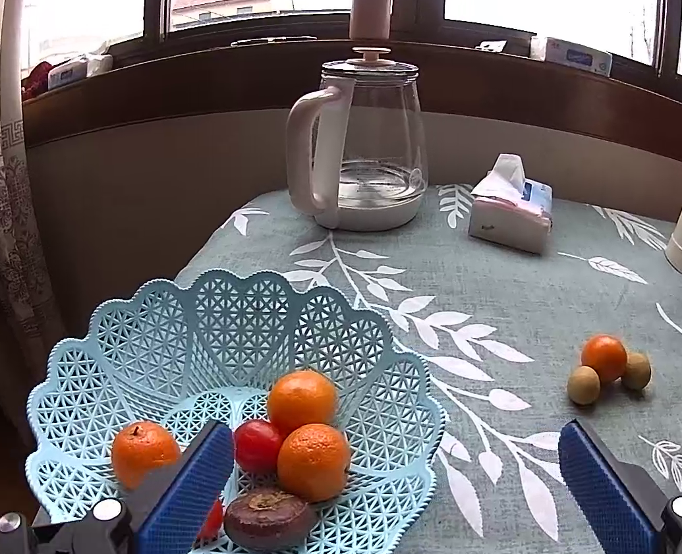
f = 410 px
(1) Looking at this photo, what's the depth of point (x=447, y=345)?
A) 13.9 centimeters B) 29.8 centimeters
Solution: B
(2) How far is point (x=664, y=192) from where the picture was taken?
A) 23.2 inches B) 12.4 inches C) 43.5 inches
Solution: A
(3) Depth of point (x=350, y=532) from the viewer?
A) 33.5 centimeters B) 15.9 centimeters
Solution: B
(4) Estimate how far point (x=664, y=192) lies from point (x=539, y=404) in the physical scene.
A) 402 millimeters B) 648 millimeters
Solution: B
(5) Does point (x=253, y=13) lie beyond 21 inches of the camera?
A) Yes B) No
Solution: A
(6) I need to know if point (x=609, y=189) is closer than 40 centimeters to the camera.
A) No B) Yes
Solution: A
